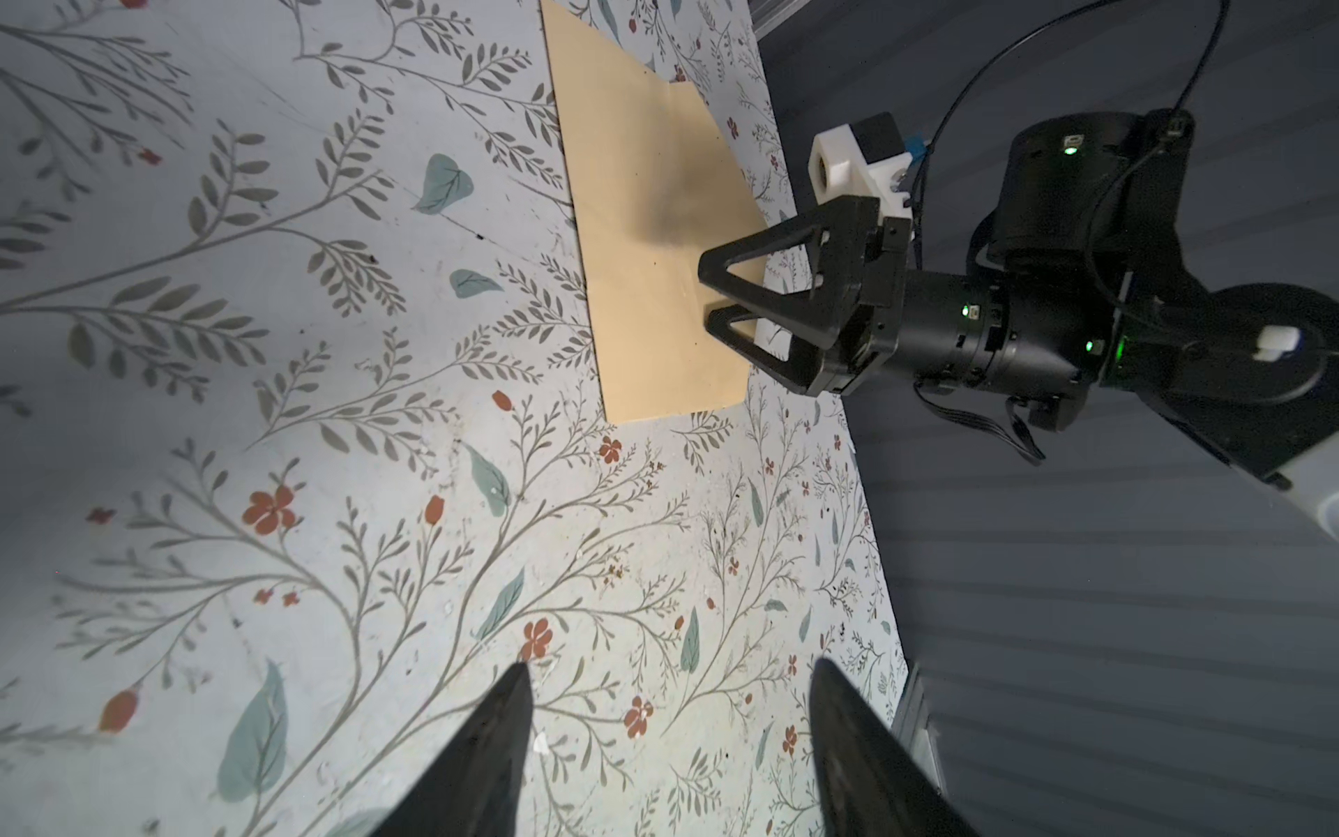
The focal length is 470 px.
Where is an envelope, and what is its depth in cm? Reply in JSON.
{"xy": [662, 196], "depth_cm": 31.3}
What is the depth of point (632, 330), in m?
0.272
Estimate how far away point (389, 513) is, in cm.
16.5
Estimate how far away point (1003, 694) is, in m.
0.523
